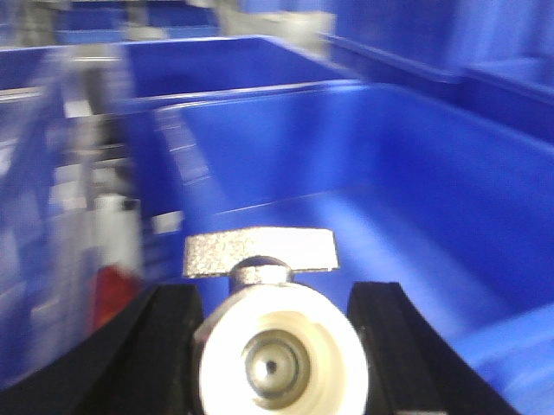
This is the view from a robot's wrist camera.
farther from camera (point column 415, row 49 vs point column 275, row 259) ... point column 415, row 49
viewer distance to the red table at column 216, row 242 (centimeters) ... Red table not visible
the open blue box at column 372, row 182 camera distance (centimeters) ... 66
